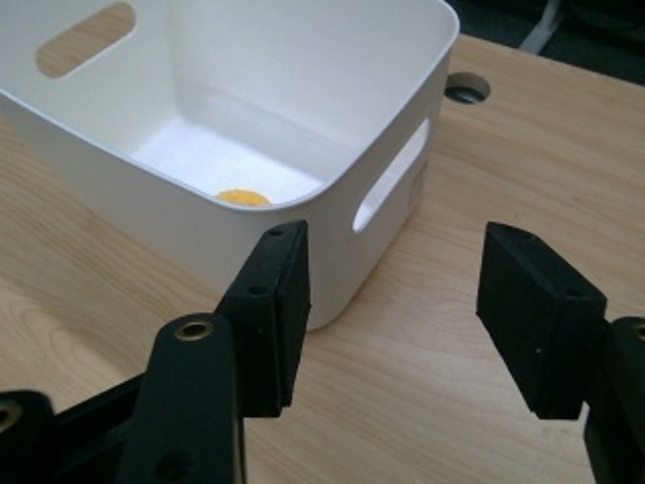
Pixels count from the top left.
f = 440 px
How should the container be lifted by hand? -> It should be lifted by the cut-out handles on its sides.
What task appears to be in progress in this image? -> Possibly picking or placing an item.
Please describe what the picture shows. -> The picture shows the open black jaws of a gripper above a light wood-grain table, beside a white container with a partly visible yellow object inside.
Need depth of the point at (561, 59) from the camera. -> 1.392 metres.
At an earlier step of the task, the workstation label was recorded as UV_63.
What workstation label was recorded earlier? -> The workstation label recorded earlier was UV_63.
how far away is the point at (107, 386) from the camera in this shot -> 0.292 metres.
